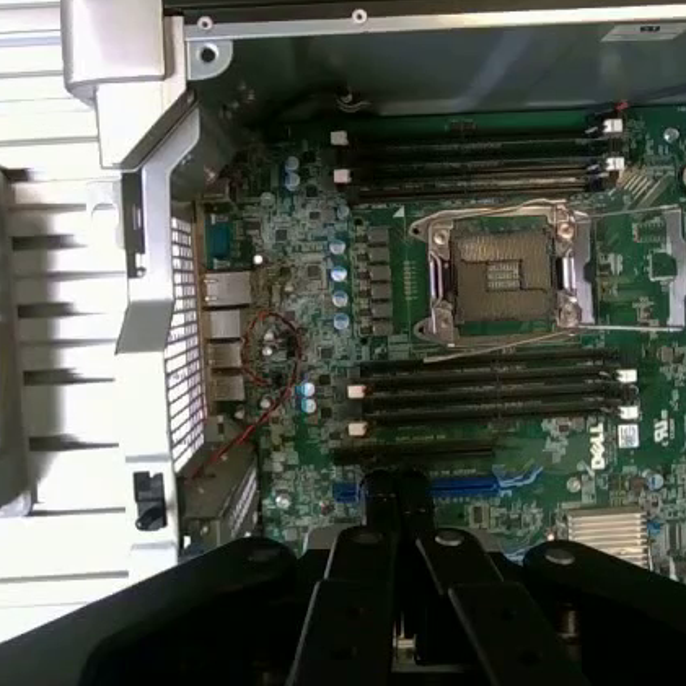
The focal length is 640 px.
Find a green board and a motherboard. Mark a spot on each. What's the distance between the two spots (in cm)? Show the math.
Green board: pixel (664, 466), depth ≈ 36.3 cm
Motherboard: pixel (461, 299), depth ≈ 35.8 cm
Gap across the image ≈ 15.1 cm
Depth gap = 36.3 - 35.8 = 0.5 cm
Distance = √(gap across the image² + depth gap²) = √(15.1² + 0.5²) = 15.1 cm
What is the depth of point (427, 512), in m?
0.127
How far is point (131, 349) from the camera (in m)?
0.210
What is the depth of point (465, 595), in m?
0.086
